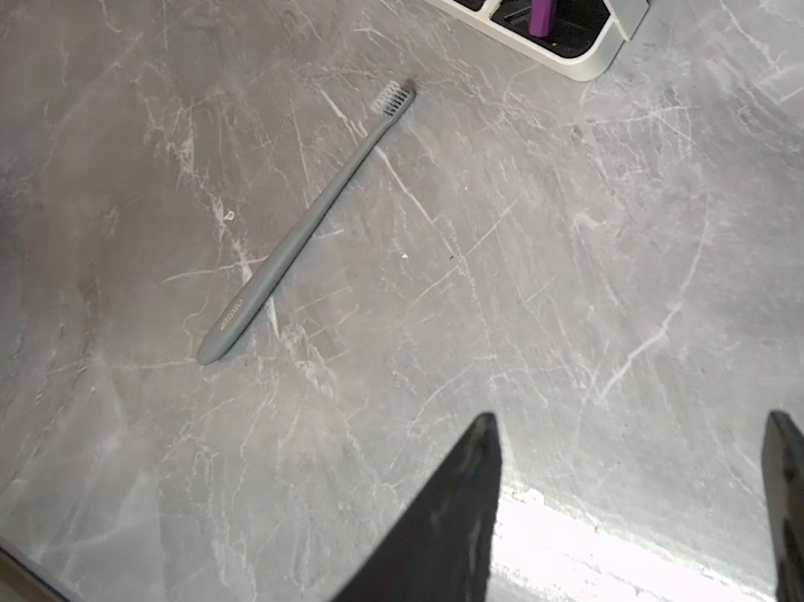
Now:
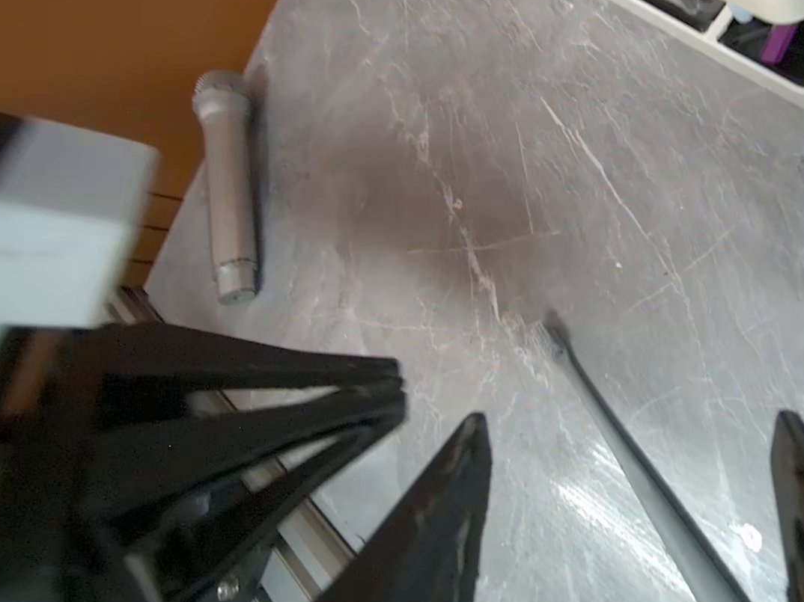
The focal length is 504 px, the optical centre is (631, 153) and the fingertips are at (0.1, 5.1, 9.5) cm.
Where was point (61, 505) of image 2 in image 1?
out of view
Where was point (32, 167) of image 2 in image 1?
out of view
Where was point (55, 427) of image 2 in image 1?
out of view
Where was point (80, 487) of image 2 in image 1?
out of view
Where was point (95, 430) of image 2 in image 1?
out of view
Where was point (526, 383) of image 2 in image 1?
[309, 397]
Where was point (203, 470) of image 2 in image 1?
out of view
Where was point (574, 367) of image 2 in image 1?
[361, 370]
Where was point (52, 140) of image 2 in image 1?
out of view
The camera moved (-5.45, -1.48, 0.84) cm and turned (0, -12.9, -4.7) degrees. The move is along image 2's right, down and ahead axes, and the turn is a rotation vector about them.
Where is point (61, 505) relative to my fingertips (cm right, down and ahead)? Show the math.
Same point in image 1: out of view, so can't triangulate
Estimated depth ≈ 11.5 cm
Right of the camera ≈ -13.0 cm
Down from the camera ≈ 7.5 cm
Offset = (right, down, depth) − fingertips = (-13.0, 7.5, 11.5) − (0.1, 5.1, 9.5) = (-13.1, 2.4, 2.0) cm
Between the fingers? no
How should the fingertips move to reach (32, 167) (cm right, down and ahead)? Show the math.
Same point in image 1: out of view, so can't triangulate
Estimated depth ≈ 9.7 cm
Right of the camera = (x − centre x) × depth ÷ focal length = (32 − 631) × 9.7 ÷ 504 = -11.5 cm
Down from the camera = (y − centre y) × depth ÷ focal length = (167 − 153) × 9.7 ÷ 504 = 0.3 cm
Offset = (right, down, depth) − fingertips = (-11.5, 0.3, 9.7) − (0.1, 5.1, 9.5) = (-11.6, -4.8, 0.2) cm
Between the fingers? no
